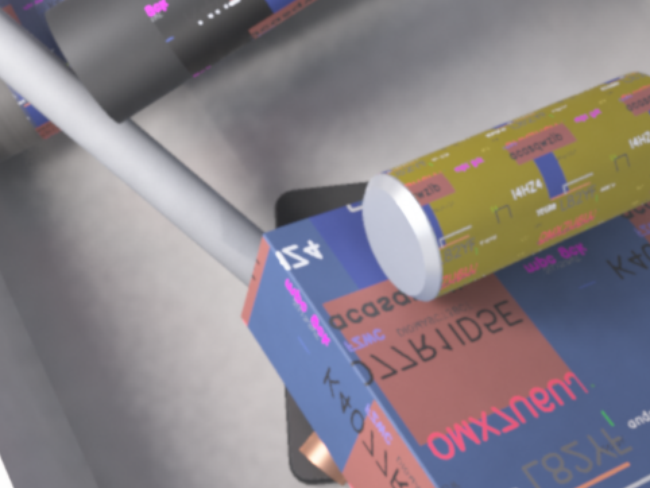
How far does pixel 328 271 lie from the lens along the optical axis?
52.5 centimetres

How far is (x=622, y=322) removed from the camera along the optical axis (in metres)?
0.541

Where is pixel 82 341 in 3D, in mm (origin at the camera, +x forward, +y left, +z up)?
(679, 125, -51)

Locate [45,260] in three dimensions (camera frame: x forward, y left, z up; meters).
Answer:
(0.698, 0.150, -0.009)

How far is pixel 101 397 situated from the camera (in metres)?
0.667

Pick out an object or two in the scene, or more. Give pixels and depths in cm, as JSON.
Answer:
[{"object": "can", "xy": [527, 184], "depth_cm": 50.0}, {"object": "box", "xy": [553, 380], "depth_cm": 51.3}]

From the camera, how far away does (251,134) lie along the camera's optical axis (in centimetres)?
71.1

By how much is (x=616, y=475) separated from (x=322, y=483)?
182 mm

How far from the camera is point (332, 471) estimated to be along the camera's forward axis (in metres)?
0.607

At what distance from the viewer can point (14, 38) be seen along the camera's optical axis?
0.595 metres

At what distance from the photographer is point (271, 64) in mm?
725

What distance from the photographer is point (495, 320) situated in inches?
20.74
